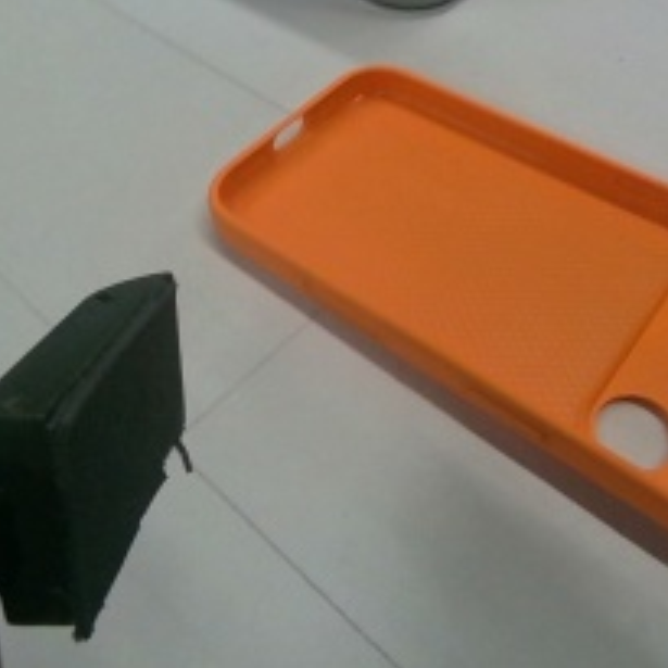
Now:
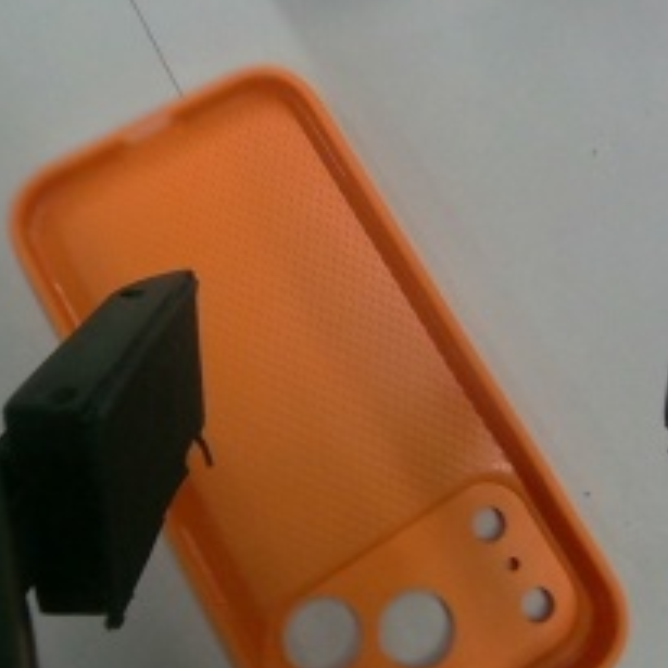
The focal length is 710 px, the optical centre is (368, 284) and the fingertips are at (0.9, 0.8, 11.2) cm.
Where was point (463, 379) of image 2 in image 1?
[637, 208]
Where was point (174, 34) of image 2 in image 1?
[264, 81]
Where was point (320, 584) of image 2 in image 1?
[605, 392]
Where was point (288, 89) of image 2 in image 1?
[390, 77]
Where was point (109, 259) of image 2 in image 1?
[304, 224]
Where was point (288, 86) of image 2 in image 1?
[390, 74]
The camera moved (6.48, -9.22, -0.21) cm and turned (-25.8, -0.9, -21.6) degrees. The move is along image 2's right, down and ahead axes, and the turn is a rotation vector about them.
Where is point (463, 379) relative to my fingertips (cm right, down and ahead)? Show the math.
Same point in image 1: (637, 208)
Lens distortion: small
With the camera's turn undone = (637, 208) rotated by (25.8, 0.9, 21.6) degrees = (761, -18)
Shift in y = -18 - 379 = -397 px
Pixels from centre = -18 - 284 = -302 px
Depth = (focal length * move down - pixels from centre * move ahead) / shift = (710 * (-9.22) - (-302) * (-0.21)) / (-397) = (-6546.2 - 63.42) / (-397) = -6609.62 / (-397) = 16.6 cm
Right of the camera = (x - centre x) * depth / focal length = (463 - 368) * 16.6 / 710 = 2.2 cm
Down from the camera = (y - centre y) * depth / focal length = (379 - 284) * 16.6 / 710 = 2.2 cm
From the fingertips = (right, down, depth) - fingertips = (2.2, 2.2, 16.6) - (0.9, 0.8, 11.2) = (1.3, 1.4, 5.4) cm
If I closed now, would that point be between the fingertips? no
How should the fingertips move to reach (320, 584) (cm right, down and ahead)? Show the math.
Same point in image 1: (605, 392)
Lens distortion: small
With the camera's turn undone = (605, 392) rotated by (25.8, 0.9, 21.6) degrees = (622, 158)
Shift in y = 158 - 584 = -426 px
Pixels from centre = 158 - 284 = -126 px
Depth = (focal length * move down - pixels from centre * move ahead) / shift = (710 * (-9.22) - (-126) * (-0.21)) / (-426) = (-6546.2 - 26.46) / (-426) = -6572.66 / (-426) = 15.4 cm
Right of the camera = (x - centre x) * depth / focal length = (320 - 368) * 15.4 / 710 = -1.0 cm
Down from the camera = (y - centre y) * depth / focal length = (584 - 284) * 15.4 / 710 = 6.5 cm
From the fingertips = (right, down, depth) - fingertips = (-1.0, 6.5, 15.4) - (0.9, 0.8, 11.2) = (-1.9, 5.7, 4.2) cm
If I closed now, would that point be between the fingertips? no
